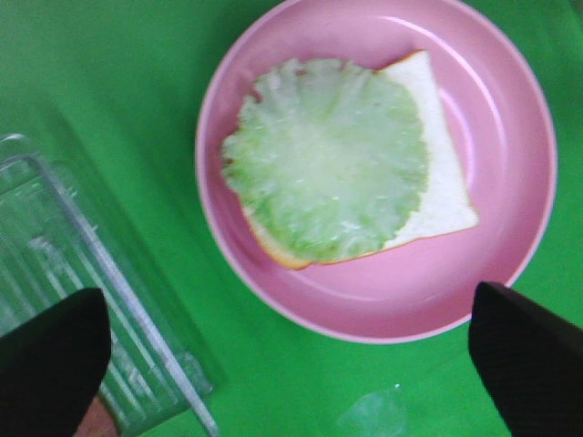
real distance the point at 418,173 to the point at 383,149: 25 millimeters.
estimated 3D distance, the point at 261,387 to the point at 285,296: 77 millimeters.
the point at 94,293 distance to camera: 112 millimeters.
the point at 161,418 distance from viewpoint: 290 millimeters.
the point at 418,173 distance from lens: 261 millimeters.
